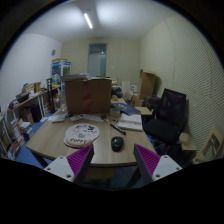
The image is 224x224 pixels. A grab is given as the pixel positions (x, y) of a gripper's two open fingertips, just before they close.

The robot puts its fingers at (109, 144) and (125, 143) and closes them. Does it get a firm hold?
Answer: Yes

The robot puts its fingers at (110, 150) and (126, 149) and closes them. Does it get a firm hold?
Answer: No

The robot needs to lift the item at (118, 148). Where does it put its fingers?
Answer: [[108, 143], [125, 145]]

